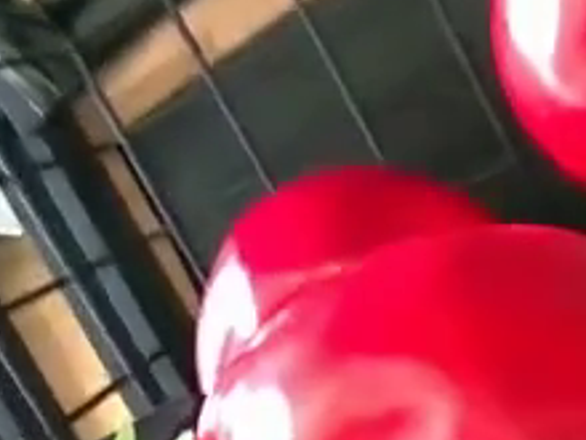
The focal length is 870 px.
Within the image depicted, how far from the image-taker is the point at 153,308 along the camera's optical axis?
23.3 centimetres

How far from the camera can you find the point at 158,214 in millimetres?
243

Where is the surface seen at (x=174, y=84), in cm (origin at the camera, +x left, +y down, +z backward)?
(3.1, -3.6, -24.0)

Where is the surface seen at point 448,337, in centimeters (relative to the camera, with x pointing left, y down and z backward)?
(-1.3, 0.9, -6.8)

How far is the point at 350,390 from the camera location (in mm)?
68

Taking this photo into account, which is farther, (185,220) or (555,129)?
(185,220)

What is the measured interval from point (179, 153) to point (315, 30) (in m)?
0.05

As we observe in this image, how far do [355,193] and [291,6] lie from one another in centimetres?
9.1

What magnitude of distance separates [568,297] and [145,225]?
0.600 feet

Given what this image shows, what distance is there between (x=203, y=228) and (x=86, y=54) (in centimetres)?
5.6

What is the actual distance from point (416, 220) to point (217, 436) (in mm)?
75

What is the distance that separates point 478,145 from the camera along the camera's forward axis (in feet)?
0.69

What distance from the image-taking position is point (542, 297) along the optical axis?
7.1 cm

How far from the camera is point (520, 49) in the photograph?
150 mm

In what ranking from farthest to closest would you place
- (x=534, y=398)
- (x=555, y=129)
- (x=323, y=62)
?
(x=323, y=62) → (x=555, y=129) → (x=534, y=398)

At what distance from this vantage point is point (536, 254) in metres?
0.07

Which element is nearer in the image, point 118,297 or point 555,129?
point 555,129

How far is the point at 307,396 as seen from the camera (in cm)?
7.0

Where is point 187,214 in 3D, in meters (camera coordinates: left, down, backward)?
(0.028, -0.001, -0.241)

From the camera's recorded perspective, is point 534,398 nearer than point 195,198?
Yes

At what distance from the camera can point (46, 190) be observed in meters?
0.24

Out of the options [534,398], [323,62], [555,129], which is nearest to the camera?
[534,398]

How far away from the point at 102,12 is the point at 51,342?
9.1 cm
